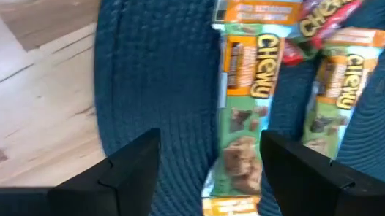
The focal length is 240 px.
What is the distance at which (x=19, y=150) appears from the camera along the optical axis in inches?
5.00

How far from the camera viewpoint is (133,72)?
0.411 feet

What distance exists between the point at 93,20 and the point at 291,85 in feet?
0.408

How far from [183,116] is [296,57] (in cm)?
7.4

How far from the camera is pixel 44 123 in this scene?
12.5 centimetres

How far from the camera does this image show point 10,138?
0.123 m

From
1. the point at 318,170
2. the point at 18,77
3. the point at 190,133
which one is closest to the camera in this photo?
the point at 318,170

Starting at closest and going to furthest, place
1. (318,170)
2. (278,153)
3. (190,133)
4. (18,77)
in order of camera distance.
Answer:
(318,170) → (278,153) → (18,77) → (190,133)

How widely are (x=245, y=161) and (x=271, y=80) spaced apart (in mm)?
55

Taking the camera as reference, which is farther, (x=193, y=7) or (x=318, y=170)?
(x=193, y=7)

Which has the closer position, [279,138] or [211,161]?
[279,138]

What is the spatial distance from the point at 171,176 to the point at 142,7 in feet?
0.352

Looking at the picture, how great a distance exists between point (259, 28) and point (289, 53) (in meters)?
0.026

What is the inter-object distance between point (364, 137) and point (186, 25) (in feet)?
0.600

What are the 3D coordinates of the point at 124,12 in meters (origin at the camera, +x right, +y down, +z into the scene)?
(-0.033, -0.046, 0.112)

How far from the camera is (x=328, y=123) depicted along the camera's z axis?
0.160 m

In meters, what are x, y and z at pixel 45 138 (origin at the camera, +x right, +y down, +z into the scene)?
(-0.079, 0.016, 0.128)

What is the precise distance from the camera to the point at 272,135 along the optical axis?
98mm

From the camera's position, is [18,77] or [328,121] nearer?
[18,77]

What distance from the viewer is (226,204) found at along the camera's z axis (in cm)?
16.6

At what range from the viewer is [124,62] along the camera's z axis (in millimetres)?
122

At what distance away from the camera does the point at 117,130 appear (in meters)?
0.137

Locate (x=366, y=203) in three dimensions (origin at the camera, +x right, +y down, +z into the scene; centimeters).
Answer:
(3.8, 2.1, 5.2)
